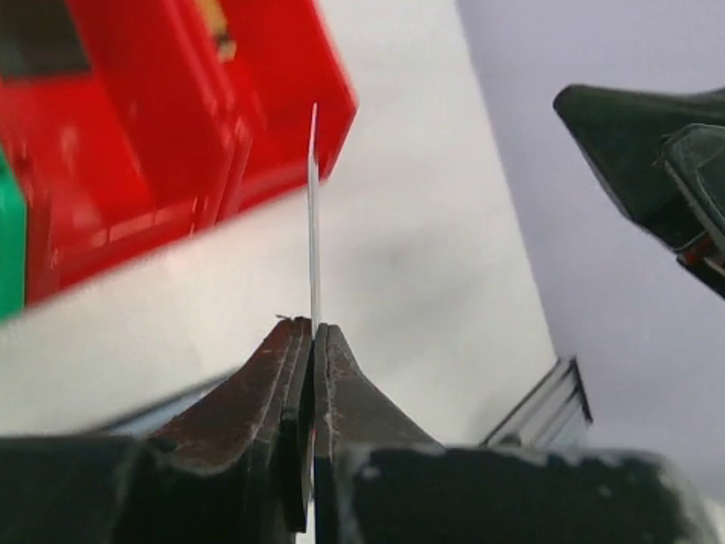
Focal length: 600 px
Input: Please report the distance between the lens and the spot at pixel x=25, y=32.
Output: The spot at pixel x=25, y=32 sits about 30.6 cm away.
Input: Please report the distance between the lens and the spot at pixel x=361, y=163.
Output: The spot at pixel x=361, y=163 sits about 53.2 cm away.
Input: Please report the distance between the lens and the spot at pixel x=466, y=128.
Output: The spot at pixel x=466, y=128 sits about 70.5 cm away.
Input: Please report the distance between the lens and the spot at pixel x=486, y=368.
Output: The spot at pixel x=486, y=368 sits about 63.7 cm away.
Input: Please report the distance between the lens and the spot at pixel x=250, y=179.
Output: The spot at pixel x=250, y=179 sits about 35.7 cm away.
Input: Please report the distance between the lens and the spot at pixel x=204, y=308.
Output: The spot at pixel x=204, y=308 sits about 37.6 cm away.
